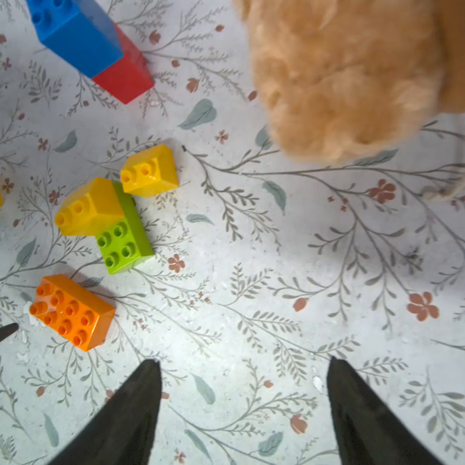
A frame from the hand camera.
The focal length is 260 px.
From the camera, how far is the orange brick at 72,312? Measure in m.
0.207 m
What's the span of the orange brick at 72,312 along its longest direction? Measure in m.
0.069 m
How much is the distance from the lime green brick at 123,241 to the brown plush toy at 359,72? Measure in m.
0.185 m
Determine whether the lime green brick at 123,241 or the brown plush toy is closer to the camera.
the brown plush toy
